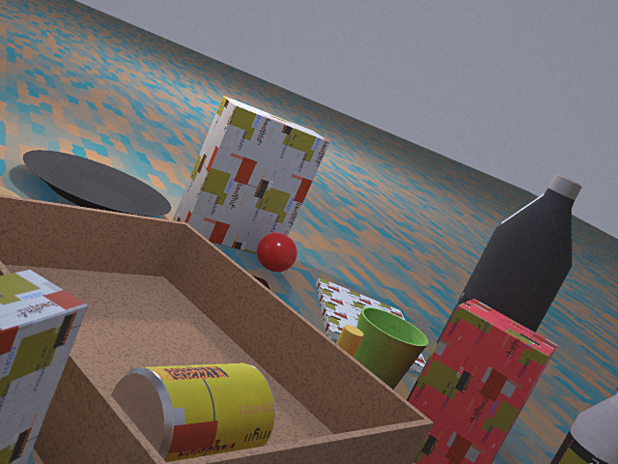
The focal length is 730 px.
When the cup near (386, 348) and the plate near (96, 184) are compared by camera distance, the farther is the plate.
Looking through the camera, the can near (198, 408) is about 51.2 centimetres away.
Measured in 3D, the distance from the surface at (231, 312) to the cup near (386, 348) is 17.7 centimetres.
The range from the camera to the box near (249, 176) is 110.0 centimetres.
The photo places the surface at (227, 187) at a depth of 109.2 centimetres.
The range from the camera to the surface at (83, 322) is 69.7 centimetres.
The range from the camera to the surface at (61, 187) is 104.5 centimetres.
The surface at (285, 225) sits 115.9 centimetres from the camera.
